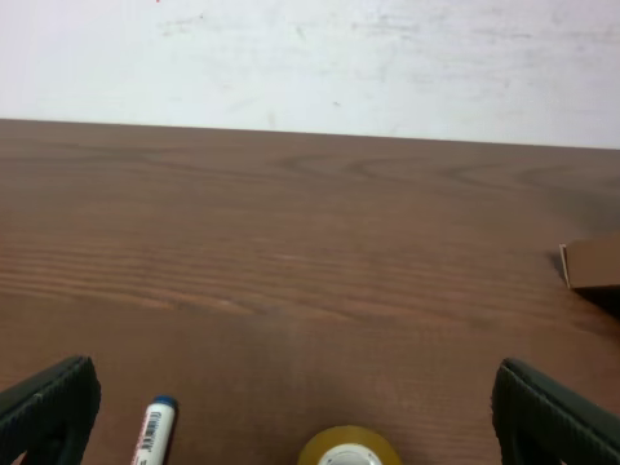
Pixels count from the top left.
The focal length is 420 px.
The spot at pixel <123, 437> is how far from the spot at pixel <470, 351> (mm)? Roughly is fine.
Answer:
227
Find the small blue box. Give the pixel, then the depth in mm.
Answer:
can't see any small blue box
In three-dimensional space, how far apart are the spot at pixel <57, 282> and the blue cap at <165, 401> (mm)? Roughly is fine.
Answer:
163
